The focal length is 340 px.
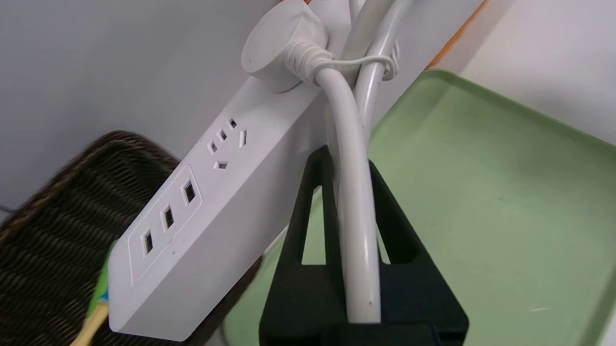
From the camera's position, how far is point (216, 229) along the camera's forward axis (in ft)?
0.56

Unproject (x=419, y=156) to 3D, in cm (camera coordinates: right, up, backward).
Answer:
(12.4, 1.8, -37.3)

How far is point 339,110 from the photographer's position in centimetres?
10.8

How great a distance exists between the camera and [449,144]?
0.37 m

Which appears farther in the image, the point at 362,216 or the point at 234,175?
the point at 234,175

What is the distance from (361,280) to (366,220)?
15 mm

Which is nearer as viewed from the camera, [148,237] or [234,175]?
[234,175]

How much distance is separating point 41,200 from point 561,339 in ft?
1.50

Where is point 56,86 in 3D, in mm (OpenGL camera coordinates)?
(-202, 69, -271)

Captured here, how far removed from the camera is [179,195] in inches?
7.57

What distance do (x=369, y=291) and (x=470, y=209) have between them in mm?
295

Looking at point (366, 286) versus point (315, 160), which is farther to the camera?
point (315, 160)

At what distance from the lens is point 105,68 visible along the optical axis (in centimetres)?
29.4

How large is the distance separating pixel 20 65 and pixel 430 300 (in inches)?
12.24

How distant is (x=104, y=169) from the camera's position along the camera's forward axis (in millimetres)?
318

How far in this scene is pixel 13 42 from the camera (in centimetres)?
23.9

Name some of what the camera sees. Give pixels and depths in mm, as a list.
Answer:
- white power strip (207,212): 171 mm
- green tray (502,191): 342 mm

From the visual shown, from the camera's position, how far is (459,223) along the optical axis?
1.096ft
